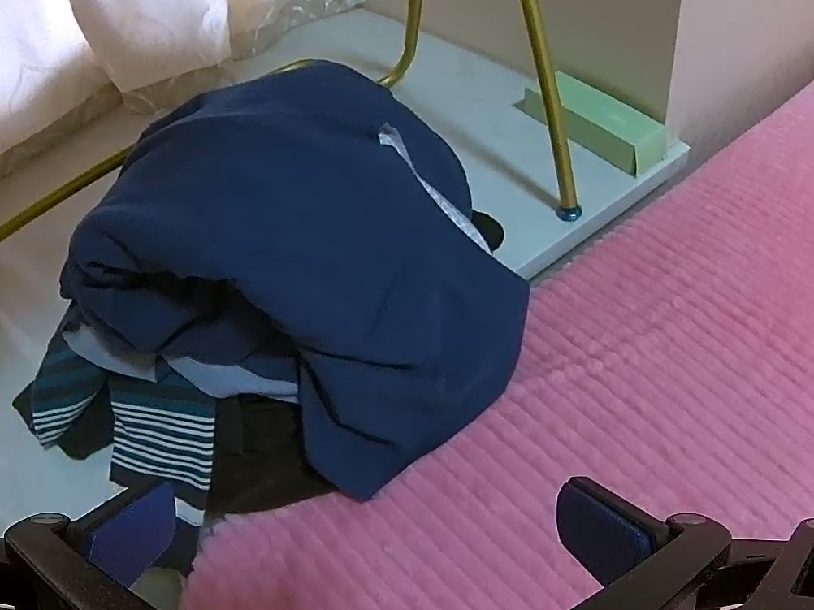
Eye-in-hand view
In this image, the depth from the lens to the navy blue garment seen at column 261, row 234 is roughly 41.5 cm.
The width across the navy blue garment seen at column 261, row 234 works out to 38.5 cm.
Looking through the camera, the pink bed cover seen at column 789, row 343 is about 49.5 cm away.
